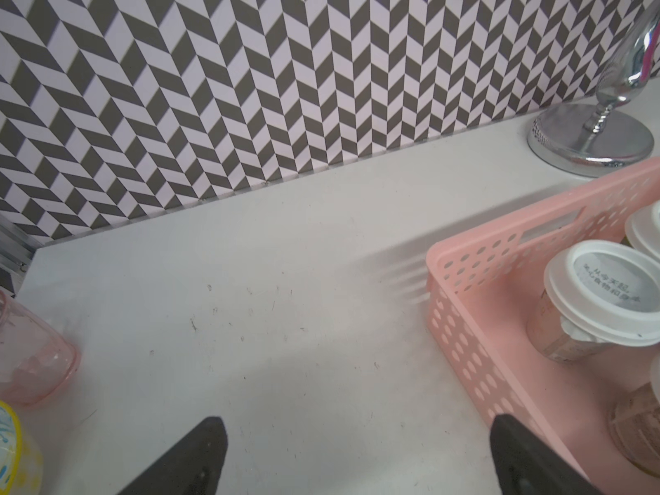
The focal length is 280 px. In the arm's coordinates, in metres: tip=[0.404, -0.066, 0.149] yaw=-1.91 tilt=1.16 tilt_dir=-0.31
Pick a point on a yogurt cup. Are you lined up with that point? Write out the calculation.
Yogurt cup: at (609, 292)
Going straight down, the gripper lands at: (355, 464)
Offset right in the image ≈ 0.174 m
Offset up in the image ≈ 0.079 m
Image right, in the arm's axes = (cos(yaw), sin(yaw)) = (cos(-1.91), sin(-1.91)) = (-0.333, -0.943)
Image up, in the arm's axes = (-sin(yaw), cos(yaw)) = (0.943, -0.333)
Move = offset right × image right + offset up × image up = 0.174 × (-0.333, -0.943) + 0.079 × (0.943, -0.333) = (0.017, -0.190) m
New position = tip + move = (0.404, -0.066) + (0.017, -0.190) = (0.421, -0.256) m
Distance to move = √(0.017² + (-0.190)²) = 0.191 m
Lined up (within 0.02 m)? 0.191 ≥ 0.02, so no
